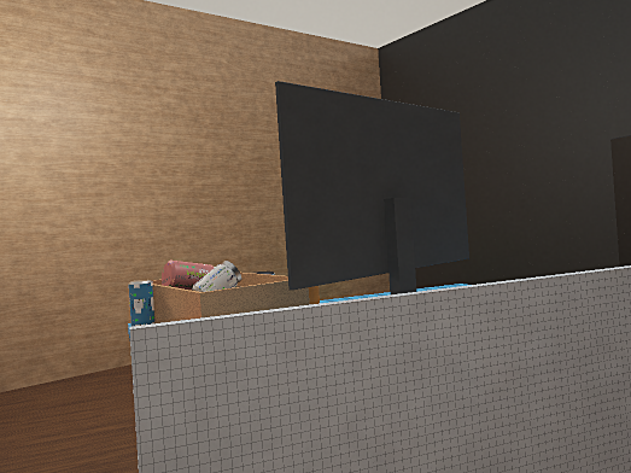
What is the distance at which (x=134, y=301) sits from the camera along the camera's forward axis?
1.15 m

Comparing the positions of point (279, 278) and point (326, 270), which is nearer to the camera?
point (326, 270)

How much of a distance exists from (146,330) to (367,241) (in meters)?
0.46

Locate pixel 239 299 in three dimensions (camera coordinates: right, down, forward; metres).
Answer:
(-0.155, 0.129, 1.043)

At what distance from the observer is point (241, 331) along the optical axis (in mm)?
759

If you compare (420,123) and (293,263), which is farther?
(420,123)

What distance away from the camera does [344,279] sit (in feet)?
3.14

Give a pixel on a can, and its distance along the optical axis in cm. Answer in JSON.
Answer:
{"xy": [141, 303], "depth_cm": 114.9}

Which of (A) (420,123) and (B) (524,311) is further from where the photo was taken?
(A) (420,123)

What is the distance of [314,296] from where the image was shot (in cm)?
131.3

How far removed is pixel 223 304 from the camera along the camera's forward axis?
102.1cm

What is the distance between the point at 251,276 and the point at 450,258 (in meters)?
0.50

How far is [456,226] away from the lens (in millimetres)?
1229

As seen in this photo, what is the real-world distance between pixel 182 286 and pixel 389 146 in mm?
601

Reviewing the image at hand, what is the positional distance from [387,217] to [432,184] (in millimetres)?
192

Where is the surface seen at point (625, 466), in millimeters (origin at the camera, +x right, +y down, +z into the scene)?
(602, 446, 1043)

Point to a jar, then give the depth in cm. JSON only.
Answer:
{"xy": [218, 278], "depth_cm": 116.5}

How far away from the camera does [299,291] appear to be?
3.718 ft

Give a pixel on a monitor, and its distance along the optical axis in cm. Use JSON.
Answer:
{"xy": [368, 187], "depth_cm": 101.3}

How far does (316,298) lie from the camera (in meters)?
1.32
